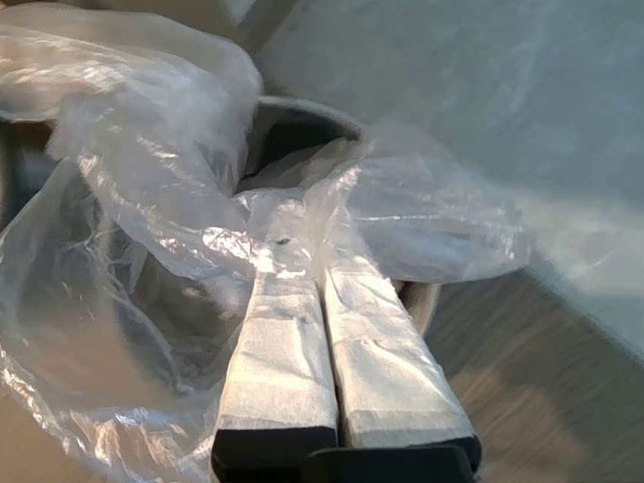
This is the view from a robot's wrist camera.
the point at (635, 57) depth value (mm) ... 568
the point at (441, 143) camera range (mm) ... 572
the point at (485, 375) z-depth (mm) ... 577
